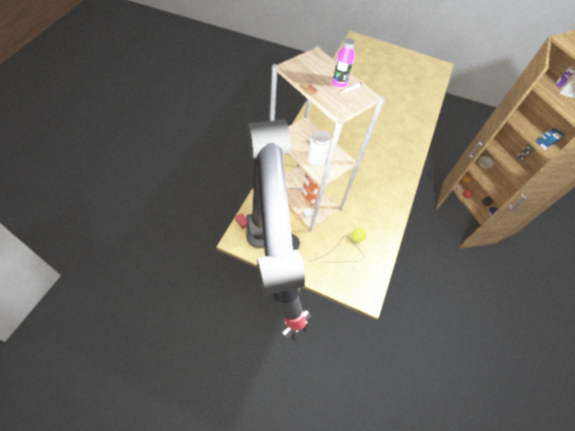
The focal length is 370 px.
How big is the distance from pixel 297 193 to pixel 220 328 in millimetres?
1095

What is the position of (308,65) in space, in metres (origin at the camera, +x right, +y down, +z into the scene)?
(0.068, -0.481, 1.166)

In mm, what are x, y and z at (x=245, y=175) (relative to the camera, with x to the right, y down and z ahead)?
(-329, -314, 2890)

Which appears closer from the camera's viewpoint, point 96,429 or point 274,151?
point 274,151

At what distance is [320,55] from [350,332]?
5.607 feet

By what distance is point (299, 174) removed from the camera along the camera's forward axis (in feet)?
5.664

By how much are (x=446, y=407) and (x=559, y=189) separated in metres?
1.433

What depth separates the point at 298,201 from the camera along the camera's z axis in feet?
5.406

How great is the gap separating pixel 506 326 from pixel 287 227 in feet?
7.284

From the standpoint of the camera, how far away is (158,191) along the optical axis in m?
2.753

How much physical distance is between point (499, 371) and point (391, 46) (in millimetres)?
2152

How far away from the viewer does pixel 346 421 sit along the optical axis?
80.99 inches

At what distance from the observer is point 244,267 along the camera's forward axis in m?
2.489

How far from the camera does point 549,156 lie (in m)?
2.171

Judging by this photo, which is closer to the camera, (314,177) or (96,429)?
(314,177)

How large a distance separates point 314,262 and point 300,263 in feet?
2.236

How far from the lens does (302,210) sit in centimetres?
162.4

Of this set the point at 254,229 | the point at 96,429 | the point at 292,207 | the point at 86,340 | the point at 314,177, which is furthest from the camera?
the point at 86,340

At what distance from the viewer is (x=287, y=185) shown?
5.545 ft

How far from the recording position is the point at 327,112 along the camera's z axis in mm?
1065

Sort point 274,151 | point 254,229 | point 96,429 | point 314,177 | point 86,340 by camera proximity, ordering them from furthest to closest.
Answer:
point 86,340 > point 96,429 > point 254,229 > point 314,177 > point 274,151

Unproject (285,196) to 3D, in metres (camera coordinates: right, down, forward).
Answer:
(-0.005, -0.048, 0.903)

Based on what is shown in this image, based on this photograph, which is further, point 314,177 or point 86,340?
point 86,340
